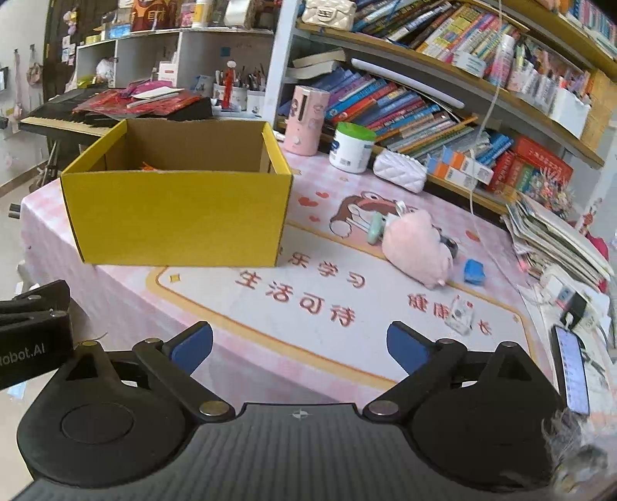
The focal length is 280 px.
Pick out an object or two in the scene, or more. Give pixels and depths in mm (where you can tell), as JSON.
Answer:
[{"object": "phone", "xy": [572, 370]}, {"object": "pink plush", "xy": [418, 246], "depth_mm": 338}, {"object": "yellow cardboard box", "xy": [177, 216], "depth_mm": 261}, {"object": "blue block", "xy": [473, 271], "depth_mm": 388}, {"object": "white quilted pouch", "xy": [401, 171], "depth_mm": 591}, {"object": "pink canister", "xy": [307, 114], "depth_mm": 589}]

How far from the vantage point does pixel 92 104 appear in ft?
2.12

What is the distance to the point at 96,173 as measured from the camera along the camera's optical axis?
0.689ft

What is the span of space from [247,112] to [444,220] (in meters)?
0.69

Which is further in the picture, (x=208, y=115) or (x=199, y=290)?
(x=208, y=115)

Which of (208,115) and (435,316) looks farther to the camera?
(208,115)

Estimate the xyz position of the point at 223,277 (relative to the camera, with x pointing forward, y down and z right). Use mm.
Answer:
(308, 23, -81)

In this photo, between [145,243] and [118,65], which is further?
[118,65]

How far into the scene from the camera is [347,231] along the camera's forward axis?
430 mm

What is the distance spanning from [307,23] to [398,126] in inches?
14.27

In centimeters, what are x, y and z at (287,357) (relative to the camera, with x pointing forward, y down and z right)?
(24.8, 9.1, -0.9)

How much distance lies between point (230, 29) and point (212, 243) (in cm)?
75.0

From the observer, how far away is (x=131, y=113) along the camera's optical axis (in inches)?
23.09

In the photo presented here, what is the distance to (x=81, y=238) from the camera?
0.25 m

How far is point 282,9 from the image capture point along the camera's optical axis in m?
0.52

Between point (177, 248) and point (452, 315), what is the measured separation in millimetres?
326

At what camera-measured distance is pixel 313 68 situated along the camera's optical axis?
63.0cm

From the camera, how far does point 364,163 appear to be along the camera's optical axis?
616 mm
